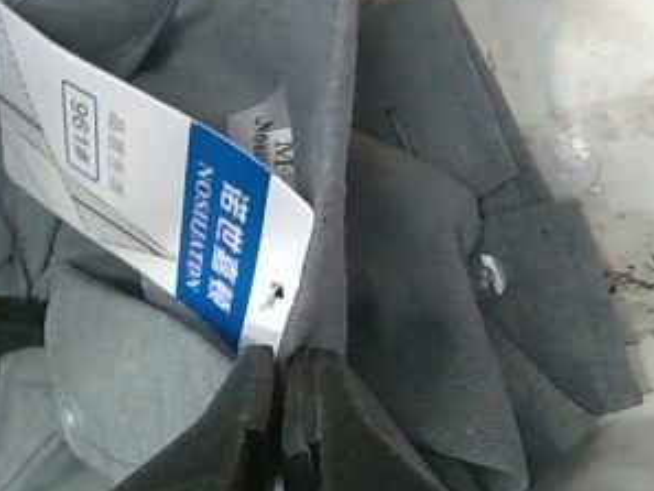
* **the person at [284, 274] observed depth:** not in this picture
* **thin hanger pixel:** not found
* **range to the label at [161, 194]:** 18.2 centimeters
